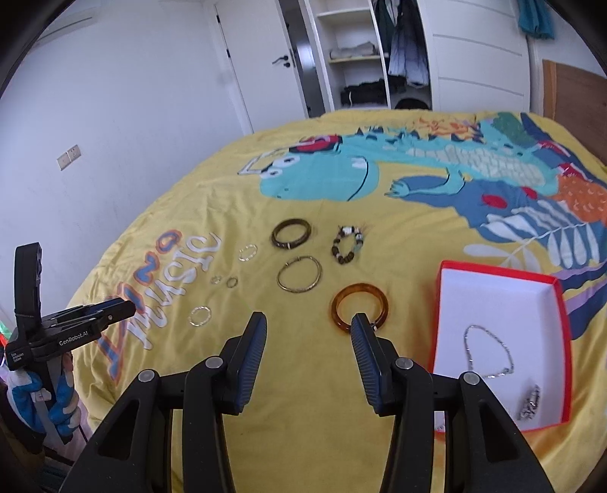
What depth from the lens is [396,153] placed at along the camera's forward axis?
1.924 ft

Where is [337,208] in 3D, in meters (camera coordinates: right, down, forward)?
(0.057, -0.100, 0.452)

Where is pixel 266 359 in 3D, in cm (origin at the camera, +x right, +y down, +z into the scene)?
(-5.3, 12.5, 26.9)

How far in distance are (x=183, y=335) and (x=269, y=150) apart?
0.766m

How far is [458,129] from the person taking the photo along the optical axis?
0.674 metres

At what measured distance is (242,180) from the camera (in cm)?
66.2

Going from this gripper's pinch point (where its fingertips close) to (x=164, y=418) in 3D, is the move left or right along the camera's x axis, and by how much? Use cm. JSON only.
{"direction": "left", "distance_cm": 4.7}

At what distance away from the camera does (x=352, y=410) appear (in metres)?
0.206

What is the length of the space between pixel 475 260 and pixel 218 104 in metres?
2.402

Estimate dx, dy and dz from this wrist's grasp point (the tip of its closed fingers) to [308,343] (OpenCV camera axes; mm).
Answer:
(-2, 67, 146)

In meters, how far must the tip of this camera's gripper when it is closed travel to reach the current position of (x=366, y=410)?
0.153

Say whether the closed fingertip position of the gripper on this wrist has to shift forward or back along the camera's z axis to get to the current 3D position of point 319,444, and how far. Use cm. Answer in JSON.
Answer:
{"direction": "forward", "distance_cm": 5.5}

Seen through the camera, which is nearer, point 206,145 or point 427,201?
point 427,201

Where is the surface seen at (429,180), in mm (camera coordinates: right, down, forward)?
(270, -176, 457)

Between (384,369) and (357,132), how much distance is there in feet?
2.809

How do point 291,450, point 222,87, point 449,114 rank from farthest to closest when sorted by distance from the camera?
point 222,87 > point 449,114 > point 291,450

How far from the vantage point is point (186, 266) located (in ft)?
1.405

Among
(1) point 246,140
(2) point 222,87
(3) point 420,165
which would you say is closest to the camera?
(3) point 420,165

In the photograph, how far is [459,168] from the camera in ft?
1.539

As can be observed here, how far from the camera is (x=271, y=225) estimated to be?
0.462 m

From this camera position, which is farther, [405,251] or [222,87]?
[222,87]

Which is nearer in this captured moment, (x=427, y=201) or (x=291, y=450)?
(x=291, y=450)

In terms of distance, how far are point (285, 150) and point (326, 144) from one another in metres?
0.157

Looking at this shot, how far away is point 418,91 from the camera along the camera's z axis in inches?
52.20

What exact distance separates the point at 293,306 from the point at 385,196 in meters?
0.294

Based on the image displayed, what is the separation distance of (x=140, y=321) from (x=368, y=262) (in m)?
0.413

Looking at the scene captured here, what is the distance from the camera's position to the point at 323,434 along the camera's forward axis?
0.631ft
